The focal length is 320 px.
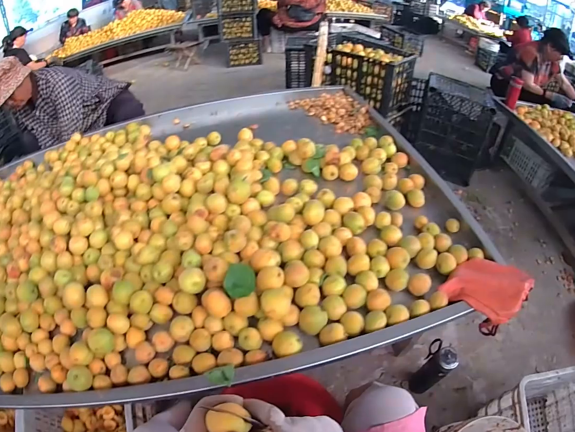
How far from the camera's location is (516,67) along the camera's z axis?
1.625 meters

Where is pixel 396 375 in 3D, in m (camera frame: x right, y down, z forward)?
(0.347, 0.488, 0.882)

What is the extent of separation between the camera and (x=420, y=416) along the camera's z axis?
42.4cm

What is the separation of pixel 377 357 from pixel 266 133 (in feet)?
2.746

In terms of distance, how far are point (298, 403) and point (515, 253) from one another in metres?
1.216

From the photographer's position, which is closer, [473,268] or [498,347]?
[473,268]

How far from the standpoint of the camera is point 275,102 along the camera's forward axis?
4.039 feet

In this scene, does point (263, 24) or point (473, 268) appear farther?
point (263, 24)

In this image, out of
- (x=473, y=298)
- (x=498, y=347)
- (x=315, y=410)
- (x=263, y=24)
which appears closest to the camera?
(x=473, y=298)

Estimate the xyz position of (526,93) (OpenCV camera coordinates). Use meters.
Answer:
(1.521, -0.835, 1.536)

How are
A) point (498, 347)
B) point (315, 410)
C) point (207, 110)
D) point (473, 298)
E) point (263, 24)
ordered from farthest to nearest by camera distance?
1. point (263, 24)
2. point (207, 110)
3. point (498, 347)
4. point (315, 410)
5. point (473, 298)

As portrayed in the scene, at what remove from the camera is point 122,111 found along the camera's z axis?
1310mm

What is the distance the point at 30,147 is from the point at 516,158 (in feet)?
9.241

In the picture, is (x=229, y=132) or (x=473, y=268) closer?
(x=473, y=268)

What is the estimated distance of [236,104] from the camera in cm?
122.2

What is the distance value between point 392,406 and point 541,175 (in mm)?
1731

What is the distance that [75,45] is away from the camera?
8.898 ft

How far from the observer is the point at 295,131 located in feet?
3.621

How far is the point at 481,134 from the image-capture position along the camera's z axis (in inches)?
53.95

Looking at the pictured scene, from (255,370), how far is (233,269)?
0.177m

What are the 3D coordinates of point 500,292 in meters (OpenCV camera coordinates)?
(0.433, 0.140, 0.537)

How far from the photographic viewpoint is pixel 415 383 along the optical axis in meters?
0.801

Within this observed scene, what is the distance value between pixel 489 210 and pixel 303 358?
1459mm
